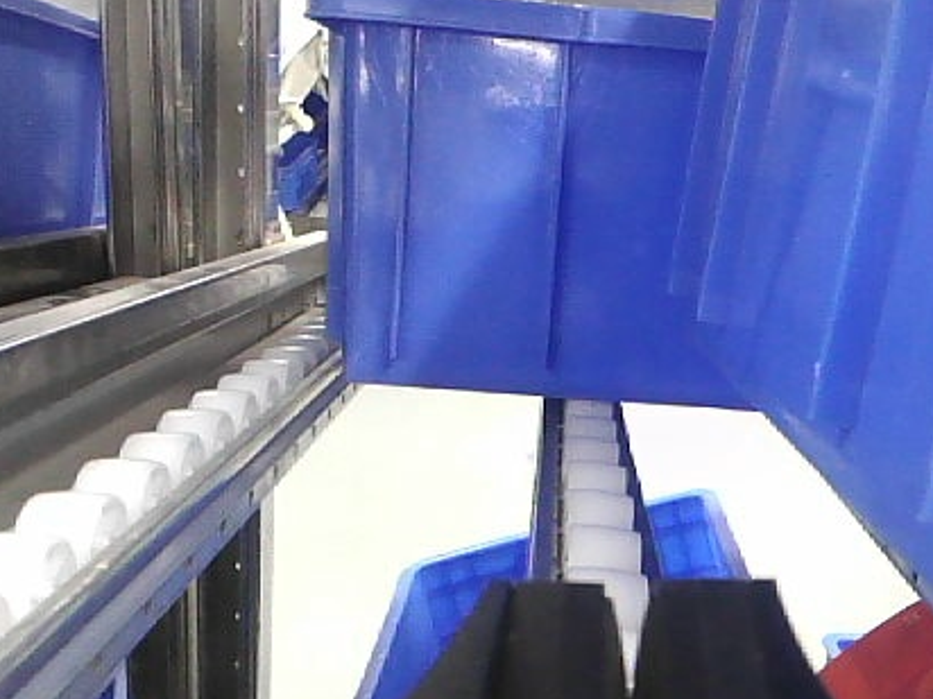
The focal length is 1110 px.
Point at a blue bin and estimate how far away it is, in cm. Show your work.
Pixel: (508, 141)
Edge pixels: (511, 1), (537, 392)
Apparent size = √((537 − 511)² + (392 − 1)²) = 392 px
Real size ≈ 17.6 cm
Distance from the camera = focal length × real size ÷ apparent size = 1110 × 17.6 ÷ 392 = 49.8 cm
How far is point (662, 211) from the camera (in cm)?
50.0
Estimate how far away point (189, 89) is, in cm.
82.3
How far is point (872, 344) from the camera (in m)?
0.264
